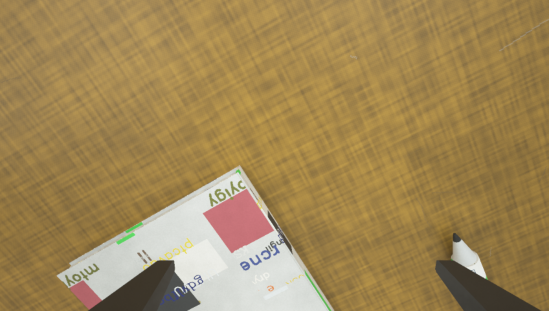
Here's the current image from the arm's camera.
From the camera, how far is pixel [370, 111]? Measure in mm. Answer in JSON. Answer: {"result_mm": 193}
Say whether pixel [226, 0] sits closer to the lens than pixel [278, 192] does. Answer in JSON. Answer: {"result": true}
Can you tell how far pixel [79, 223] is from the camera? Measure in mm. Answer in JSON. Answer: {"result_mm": 209}
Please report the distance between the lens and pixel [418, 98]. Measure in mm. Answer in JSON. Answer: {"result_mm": 192}
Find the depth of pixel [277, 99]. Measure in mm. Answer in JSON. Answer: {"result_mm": 189}
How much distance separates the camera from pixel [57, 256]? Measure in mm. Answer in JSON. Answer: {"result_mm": 216}
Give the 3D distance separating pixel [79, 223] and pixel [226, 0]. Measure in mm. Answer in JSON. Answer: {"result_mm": 180}
